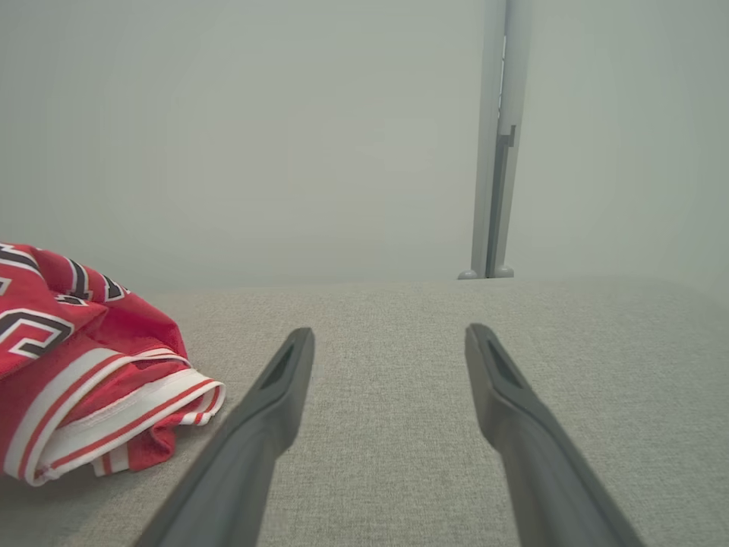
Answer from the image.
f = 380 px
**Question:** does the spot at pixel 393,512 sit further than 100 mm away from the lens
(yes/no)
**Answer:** Yes

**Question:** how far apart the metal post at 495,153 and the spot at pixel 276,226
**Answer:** Roughly 419 mm

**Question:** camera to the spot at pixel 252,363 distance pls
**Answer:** Roughly 310 mm

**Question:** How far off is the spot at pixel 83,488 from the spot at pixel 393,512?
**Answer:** Roughly 179 mm

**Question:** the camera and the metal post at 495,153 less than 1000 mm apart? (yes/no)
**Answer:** Yes

